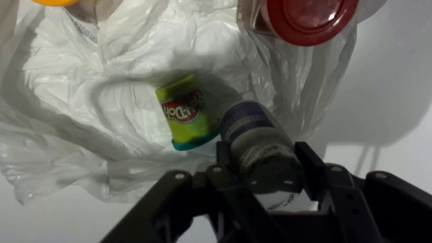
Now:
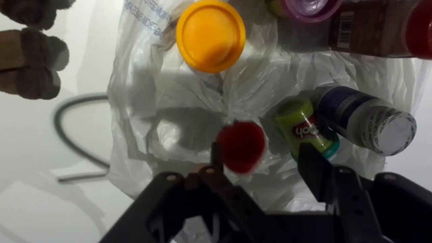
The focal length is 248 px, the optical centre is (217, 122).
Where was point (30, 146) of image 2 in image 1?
out of view
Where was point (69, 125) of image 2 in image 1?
out of view
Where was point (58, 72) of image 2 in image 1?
out of view
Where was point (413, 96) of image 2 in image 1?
[321, 98]
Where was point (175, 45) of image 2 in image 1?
out of view
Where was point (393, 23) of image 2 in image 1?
out of view
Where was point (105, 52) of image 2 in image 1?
out of view
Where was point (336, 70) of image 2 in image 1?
[246, 49]
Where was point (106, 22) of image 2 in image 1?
out of view
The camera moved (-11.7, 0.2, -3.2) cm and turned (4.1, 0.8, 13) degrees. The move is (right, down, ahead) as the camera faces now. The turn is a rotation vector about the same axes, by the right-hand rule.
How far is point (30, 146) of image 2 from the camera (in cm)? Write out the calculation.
In image 1: out of view, so can't triangulate
Estimated depth: about 24.3 cm
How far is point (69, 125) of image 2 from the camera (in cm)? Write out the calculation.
In image 1: out of view, so can't triangulate
Estimated depth: about 24.1 cm
